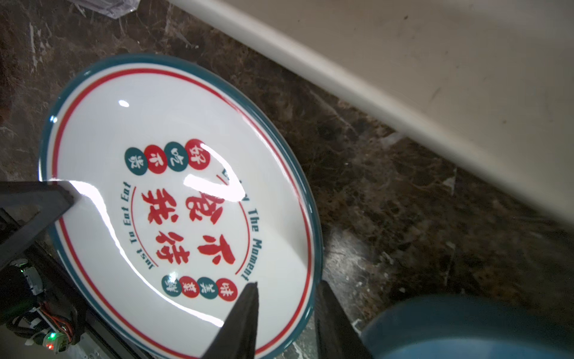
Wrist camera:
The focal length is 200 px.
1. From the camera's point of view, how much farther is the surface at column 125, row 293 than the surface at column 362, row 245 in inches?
1.5 inches
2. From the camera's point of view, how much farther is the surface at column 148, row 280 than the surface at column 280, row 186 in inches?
2.2 inches
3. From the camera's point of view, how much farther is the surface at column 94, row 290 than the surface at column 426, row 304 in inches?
2.7 inches
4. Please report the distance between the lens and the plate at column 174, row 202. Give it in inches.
5.5 inches
